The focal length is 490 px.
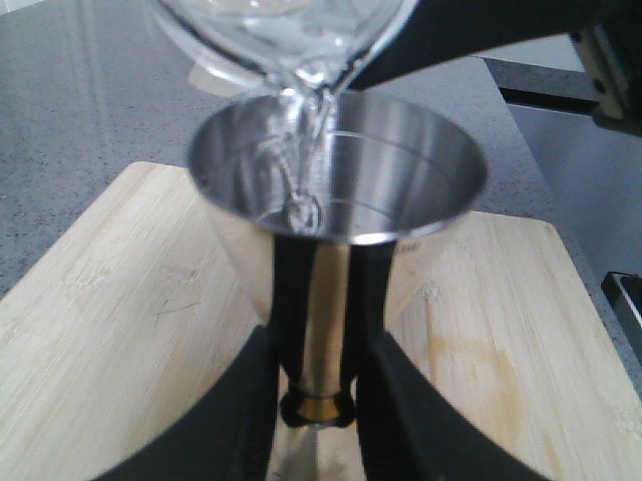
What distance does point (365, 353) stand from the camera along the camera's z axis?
94mm

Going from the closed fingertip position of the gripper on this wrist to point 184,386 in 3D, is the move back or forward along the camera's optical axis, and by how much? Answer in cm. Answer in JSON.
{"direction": "forward", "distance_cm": 7.5}

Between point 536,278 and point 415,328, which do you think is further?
point 536,278

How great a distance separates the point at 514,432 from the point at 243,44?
173 millimetres

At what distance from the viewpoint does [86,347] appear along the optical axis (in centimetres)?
20.1

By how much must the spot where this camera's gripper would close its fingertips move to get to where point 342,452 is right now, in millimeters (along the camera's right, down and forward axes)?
(8, 49, 59)

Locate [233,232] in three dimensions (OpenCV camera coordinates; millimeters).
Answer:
(-12, 2, 68)

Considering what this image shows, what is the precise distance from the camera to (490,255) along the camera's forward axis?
0.284 metres

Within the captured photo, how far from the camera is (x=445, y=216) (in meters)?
0.082

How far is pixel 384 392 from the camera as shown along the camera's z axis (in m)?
0.093

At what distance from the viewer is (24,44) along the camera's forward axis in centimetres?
54.3

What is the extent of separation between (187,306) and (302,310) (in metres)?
0.165

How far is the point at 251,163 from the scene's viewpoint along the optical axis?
0.311 ft

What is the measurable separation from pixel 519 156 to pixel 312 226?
1.293 ft

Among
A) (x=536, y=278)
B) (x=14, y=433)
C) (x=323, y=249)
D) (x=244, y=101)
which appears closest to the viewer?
(x=323, y=249)

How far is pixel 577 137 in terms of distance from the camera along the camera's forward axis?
2.515 ft

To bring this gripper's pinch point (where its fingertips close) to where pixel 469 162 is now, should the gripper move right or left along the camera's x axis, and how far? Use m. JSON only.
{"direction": "right", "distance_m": 0.024}

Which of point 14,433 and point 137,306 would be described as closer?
point 14,433

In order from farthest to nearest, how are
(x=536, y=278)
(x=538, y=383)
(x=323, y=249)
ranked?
(x=536, y=278)
(x=538, y=383)
(x=323, y=249)

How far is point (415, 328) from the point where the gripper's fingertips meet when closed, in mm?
123

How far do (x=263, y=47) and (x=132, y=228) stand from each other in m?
0.203

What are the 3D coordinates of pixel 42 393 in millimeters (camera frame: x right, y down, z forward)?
(-102, 63, 182)

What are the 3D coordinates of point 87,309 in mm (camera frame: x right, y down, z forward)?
(-102, 39, 218)

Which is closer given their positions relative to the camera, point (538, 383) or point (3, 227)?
point (538, 383)

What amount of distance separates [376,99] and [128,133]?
35.0 centimetres

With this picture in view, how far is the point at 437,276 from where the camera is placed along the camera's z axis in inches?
10.33

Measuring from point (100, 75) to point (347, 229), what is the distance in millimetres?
475
